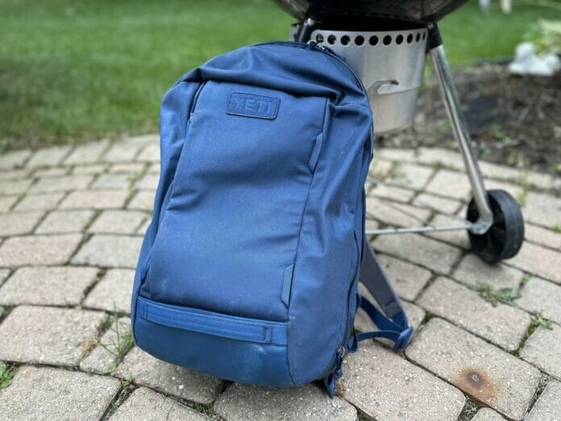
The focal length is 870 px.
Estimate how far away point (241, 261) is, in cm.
116.9
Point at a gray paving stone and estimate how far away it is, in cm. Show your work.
Pixel: (476, 368)
Edge pixels: (417, 334), (531, 398)
Apparent size = sqrt((531 - 417)^2 + (398 - 334)^2) = 131 px
Actual size ≈ 20.1 cm
Distance = focal length * actual size / apparent size = 870 * 20.1 / 131 = 133.5 cm
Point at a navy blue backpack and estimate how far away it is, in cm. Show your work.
Pixel: (261, 221)
Edge pixels: (251, 383), (276, 42)
Apparent size = sqrt((276 - 251)^2 + (383 - 42)^2) = 342 px
Actual size ≈ 47.4 cm
Distance = focal length * actual size / apparent size = 870 * 47.4 / 342 = 120.6 cm
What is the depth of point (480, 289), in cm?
149.9
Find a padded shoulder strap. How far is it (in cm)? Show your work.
Pixel: (385, 302)
Edge pixels: (364, 236), (395, 348)
Apparent size = sqrt((395 - 364)^2 + (348 - 236)^2) = 116 px
Actual size ≈ 18.4 cm
Distance = focal length * actual size / apparent size = 870 * 18.4 / 116 = 138.0 cm
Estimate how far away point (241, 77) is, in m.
1.238
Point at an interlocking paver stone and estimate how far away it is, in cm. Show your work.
Pixel: (281, 404)
Edge pixels: (215, 402), (355, 410)
Apparent size = sqrt((355 - 215)^2 + (410 - 402)^2) = 140 px
Actual size ≈ 20.4 cm
Distance = focal length * actual size / apparent size = 870 * 20.4 / 140 = 126.8 cm
